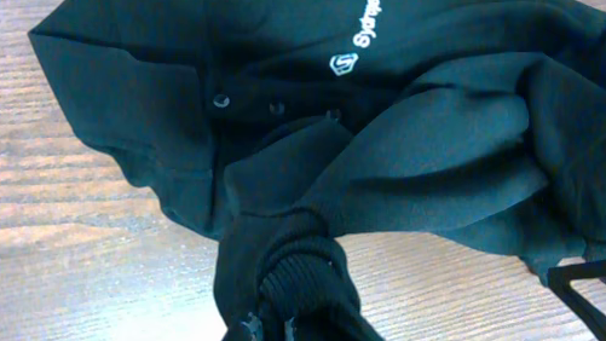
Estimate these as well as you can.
(1) What distance separates point (583,331) from the camera in cm?
Solution: Somewhere near 33.6 centimetres.
(2) From where this photo was taken, how far away is point (248,65) in cm?
Solution: I'd say 28.5 centimetres.
(3) Estimate the real-world distance between point (11,86) and point (248,65). (Unit: cm)
Solution: ~16.6 centimetres
(4) How much is the distance from point (583,331) to point (513,208) in cm?
Solution: Around 13.0 centimetres.
(5) What is the Euclidean distance between point (123,136) and point (503,276) in cm?
Solution: Roughly 31.0 centimetres.
(6) Which lies at the greater depth: point (513,208) or point (123,136)?
Solution: Point (513,208) is the more distant one.
